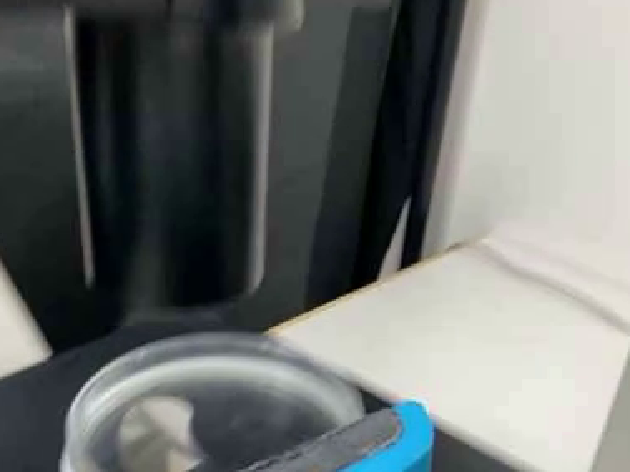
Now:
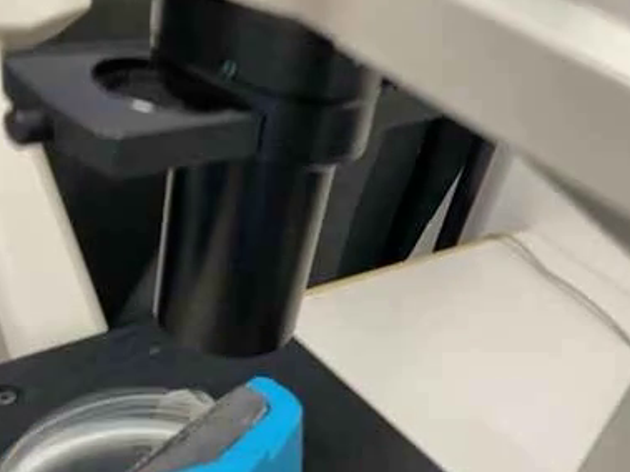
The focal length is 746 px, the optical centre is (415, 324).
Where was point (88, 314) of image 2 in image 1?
[25, 340]
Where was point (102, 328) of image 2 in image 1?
[44, 354]
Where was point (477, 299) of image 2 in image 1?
[455, 307]
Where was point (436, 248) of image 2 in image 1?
[402, 266]
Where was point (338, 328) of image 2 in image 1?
[317, 357]
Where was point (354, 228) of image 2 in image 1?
[315, 267]
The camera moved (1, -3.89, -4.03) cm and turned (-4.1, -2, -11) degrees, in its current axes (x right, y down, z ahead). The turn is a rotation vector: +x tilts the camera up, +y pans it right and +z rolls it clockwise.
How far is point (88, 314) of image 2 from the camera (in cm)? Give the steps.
Match in image 1: (25, 340)
Lens distortion: small
Without the rotation = (25, 340) rotated by (4.1, 2, 11) degrees = (65, 216)
Disparity in y = 216 - 314 = -98 px
Pixels from centre = 216 - 324 = -108 px
Depth = (focal length * move down - pixels from centre * move ahead) / disparity = (746 * (-3.89) - (-108) * (-4.03)) / (-98) = (-2901.94 - 435.24) / (-98) = -3337.18 / (-98) = 34.1 cm
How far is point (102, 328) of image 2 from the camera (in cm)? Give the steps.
Match in image 1: (44, 354)
Lens distortion: small
Without the rotation = (44, 354) rotated by (4.1, 2, 11) degrees = (81, 233)
Disparity in y = 233 - 328 = -95 px
Pixels from centre = 233 - 324 = -91 px
Depth = (focal length * move down - pixels from centre * move ahead) / disparity = (746 * (-3.89) - (-91) * (-4.03)) / (-95) = (-2901.94 - 366.73) / (-95) = -3268.67 / (-95) = 34.4 cm
